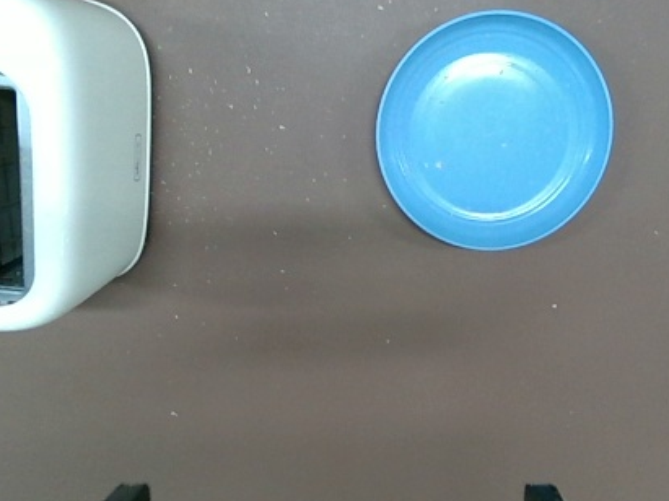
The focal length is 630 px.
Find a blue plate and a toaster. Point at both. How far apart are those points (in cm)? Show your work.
Blue plate: pixel (495, 114), depth ≈ 53.7 cm
Toaster: pixel (36, 69), depth ≈ 36.8 cm
Difference in the image plane ≈ 30.1 cm
Depth difference = 53.7 - 36.8 = 16.9 cm
Total distance = √(difference in the image plane² + depth difference²) = √(30.1² + 16.9²) = 34.5 cm
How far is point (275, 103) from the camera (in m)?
0.534
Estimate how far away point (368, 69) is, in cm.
52.9
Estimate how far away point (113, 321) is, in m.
0.581
